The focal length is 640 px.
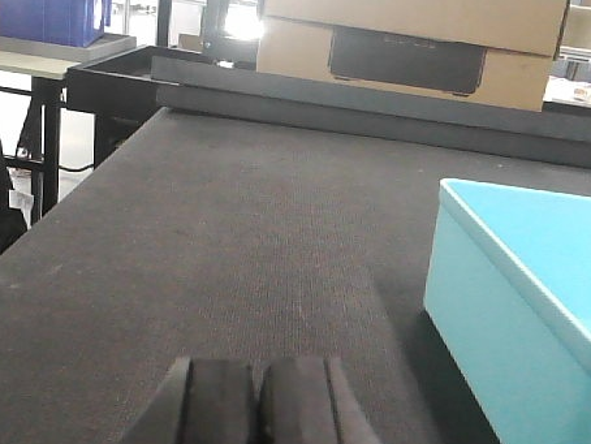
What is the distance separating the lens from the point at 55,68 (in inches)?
67.46

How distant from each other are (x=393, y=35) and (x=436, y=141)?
0.196m

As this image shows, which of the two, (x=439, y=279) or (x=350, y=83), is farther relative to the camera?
(x=350, y=83)

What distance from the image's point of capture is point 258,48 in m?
1.142

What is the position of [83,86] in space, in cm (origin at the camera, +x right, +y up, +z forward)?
(-51.0, 32.7, 152.4)

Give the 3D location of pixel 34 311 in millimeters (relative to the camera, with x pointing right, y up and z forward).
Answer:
(-174, -60, 420)

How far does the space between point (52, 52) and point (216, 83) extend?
972 millimetres

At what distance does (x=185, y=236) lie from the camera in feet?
1.902

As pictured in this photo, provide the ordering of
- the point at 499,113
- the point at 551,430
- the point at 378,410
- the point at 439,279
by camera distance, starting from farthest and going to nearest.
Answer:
the point at 499,113
the point at 439,279
the point at 378,410
the point at 551,430

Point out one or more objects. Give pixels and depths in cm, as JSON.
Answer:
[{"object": "bin", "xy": [560, 348], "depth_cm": 30.6}]

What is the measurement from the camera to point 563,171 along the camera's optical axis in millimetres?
1091

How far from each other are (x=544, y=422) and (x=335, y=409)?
26.0cm

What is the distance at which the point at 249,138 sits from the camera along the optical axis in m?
0.987

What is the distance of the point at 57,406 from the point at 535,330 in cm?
24.6

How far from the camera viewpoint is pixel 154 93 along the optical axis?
1417 millimetres

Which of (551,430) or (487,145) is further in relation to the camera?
(487,145)

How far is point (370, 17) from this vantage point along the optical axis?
3.626 ft

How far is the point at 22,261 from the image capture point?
48.8 cm
